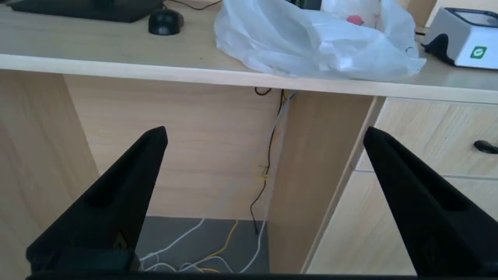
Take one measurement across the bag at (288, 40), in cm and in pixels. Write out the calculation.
Actual size ≈ 28.5 cm
Opposite edges: (216, 40), (415, 40)
Size in pixels = 415 - 216 = 199 px
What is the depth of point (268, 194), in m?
1.099
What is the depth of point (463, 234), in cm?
7.2
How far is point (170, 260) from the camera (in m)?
1.080
